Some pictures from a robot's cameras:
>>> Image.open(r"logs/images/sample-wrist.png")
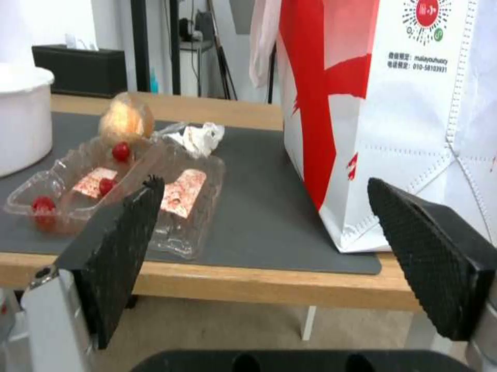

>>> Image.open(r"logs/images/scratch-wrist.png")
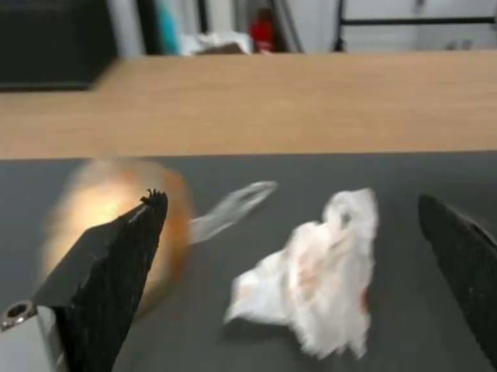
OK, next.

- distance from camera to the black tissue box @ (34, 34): 45.2 centimetres
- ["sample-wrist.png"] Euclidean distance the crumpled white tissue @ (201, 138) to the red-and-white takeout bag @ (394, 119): 33.4 centimetres
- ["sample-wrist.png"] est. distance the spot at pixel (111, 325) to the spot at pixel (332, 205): 24.2 centimetres
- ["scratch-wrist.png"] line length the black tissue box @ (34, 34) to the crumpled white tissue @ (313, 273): 46.4 centimetres
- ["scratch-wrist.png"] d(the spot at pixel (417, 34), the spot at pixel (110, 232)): 317.3 centimetres
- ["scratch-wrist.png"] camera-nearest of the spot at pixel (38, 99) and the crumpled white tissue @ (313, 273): The crumpled white tissue @ (313, 273)
